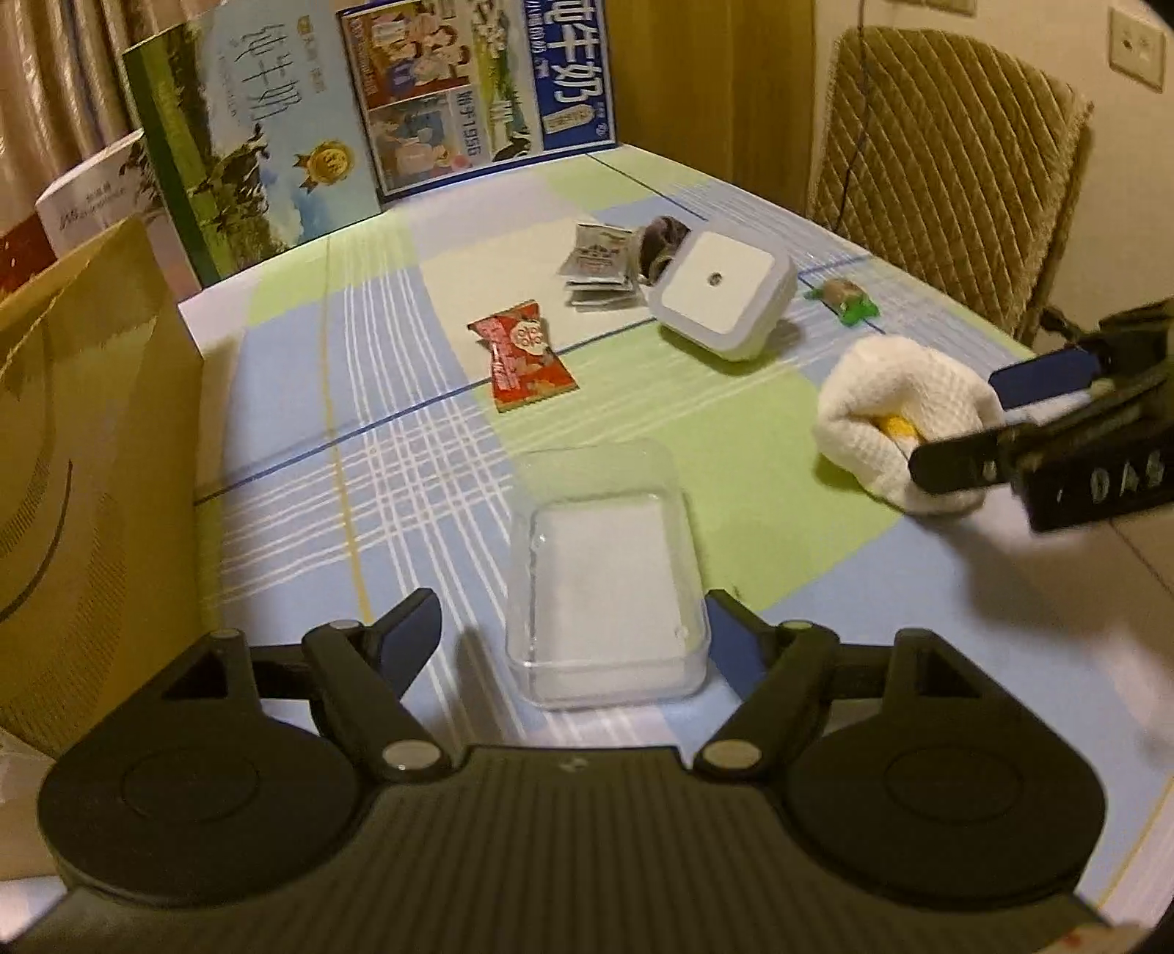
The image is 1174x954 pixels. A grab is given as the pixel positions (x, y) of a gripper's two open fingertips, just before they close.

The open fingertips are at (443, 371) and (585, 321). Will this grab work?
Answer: Yes

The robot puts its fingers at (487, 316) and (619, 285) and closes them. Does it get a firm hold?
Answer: No

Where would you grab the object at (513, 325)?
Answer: [[467, 363], [566, 330]]

